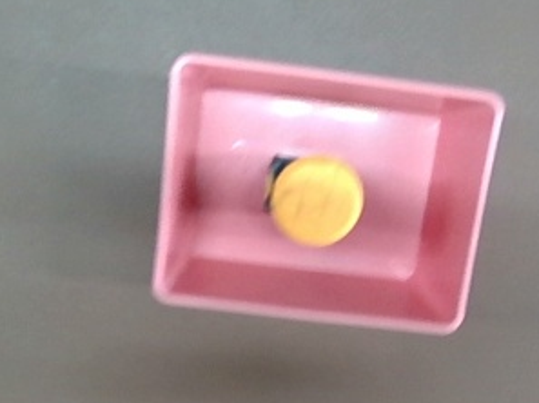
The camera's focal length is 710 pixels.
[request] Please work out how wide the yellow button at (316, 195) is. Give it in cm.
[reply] 4.0 cm
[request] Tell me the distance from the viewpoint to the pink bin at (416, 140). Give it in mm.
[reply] 375 mm
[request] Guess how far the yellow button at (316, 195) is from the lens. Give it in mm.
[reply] 301 mm
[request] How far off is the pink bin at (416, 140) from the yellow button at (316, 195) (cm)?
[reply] 10.3 cm
